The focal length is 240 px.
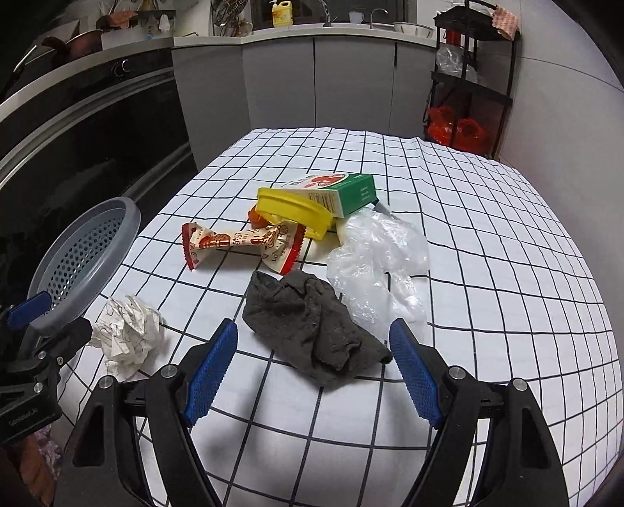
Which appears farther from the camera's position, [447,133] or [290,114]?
[290,114]

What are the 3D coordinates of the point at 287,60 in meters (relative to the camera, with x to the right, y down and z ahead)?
(-0.119, -0.932, 0.785)

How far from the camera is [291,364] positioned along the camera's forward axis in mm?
144

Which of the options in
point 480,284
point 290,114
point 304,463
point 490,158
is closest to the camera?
point 304,463

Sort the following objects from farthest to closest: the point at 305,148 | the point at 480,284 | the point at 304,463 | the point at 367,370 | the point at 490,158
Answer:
the point at 490,158 → the point at 305,148 → the point at 480,284 → the point at 367,370 → the point at 304,463

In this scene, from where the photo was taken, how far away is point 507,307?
0.564ft

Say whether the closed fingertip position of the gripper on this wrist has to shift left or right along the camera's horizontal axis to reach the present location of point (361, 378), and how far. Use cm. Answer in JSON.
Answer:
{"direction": "right", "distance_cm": 3.1}

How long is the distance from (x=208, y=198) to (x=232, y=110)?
865 mm

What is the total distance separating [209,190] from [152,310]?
0.219m

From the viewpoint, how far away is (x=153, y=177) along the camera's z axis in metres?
0.561

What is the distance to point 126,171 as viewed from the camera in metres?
0.453

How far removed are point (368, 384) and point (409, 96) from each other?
1.137 meters

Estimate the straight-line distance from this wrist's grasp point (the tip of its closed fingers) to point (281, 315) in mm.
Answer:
23

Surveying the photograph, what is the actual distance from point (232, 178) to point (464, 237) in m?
0.329

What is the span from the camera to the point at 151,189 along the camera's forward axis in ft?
1.862

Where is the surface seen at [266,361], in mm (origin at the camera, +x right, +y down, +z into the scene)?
(-33, 67, 157)

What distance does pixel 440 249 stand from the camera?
222 mm

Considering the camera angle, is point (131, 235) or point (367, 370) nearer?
point (367, 370)

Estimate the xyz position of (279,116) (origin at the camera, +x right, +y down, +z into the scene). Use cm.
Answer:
(-17.2, -74.4, 101.9)

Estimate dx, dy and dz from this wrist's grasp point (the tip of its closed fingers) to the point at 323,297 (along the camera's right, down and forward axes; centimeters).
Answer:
(0.5, -1.8, 1.1)

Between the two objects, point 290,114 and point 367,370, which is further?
point 290,114

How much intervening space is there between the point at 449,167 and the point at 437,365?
0.417 meters

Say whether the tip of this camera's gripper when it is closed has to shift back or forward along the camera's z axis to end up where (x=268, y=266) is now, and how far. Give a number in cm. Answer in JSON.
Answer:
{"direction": "forward", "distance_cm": 7.9}

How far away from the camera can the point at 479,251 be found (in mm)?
221

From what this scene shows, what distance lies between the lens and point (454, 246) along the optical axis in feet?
0.742

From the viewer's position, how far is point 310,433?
122 mm

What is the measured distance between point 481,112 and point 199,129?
1.094 meters
